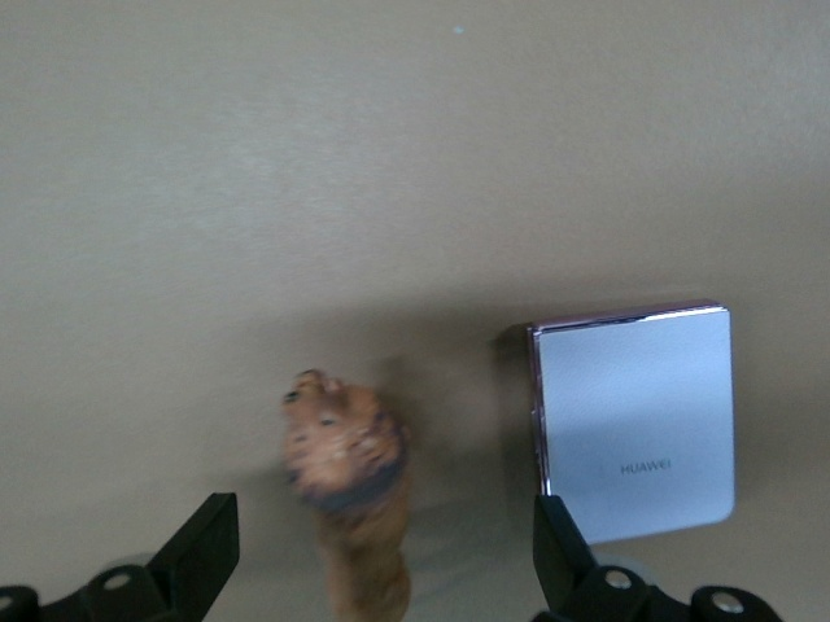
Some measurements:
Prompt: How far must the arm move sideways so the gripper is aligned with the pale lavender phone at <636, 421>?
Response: 9.1 centimeters right, more or less.

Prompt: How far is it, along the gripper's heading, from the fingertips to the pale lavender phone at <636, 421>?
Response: Still 2.5 centimeters.

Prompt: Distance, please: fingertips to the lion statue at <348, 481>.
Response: About 4.1 centimeters straight-line.

